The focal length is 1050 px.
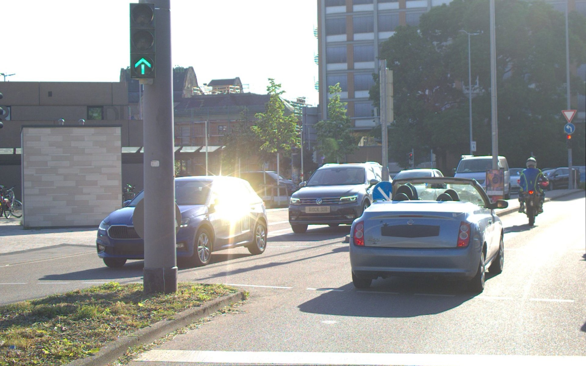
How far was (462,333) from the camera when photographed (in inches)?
386

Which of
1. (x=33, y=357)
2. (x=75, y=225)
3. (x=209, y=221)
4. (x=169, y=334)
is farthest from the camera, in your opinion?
(x=75, y=225)

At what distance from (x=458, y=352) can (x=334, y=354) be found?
108 centimetres

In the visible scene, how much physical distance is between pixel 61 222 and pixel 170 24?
18.7 m

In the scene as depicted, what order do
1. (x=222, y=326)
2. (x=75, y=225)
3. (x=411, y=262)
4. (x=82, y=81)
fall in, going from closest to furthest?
(x=222, y=326)
(x=411, y=262)
(x=75, y=225)
(x=82, y=81)

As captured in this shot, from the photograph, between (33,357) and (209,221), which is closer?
(33,357)

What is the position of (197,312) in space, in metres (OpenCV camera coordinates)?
(-0.92, 1.31, 10.33)

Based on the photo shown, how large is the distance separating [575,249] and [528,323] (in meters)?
9.30

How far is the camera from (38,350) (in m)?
7.98

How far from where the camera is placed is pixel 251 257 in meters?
18.4

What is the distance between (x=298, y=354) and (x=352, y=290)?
4641mm

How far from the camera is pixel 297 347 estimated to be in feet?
29.5

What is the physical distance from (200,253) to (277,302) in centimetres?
460

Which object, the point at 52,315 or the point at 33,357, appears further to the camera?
the point at 52,315

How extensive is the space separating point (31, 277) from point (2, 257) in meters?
4.39

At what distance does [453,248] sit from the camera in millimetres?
12161

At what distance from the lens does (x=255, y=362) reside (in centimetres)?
825

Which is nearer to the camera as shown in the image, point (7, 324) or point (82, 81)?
point (7, 324)

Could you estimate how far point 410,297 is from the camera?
41.2 ft

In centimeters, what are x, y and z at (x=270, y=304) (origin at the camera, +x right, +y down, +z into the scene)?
(-23, 140, 1177)

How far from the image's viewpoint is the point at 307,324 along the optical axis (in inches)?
408

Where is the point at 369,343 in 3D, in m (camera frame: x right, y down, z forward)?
(0.69, 1.43, 9.17)

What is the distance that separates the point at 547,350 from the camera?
911cm
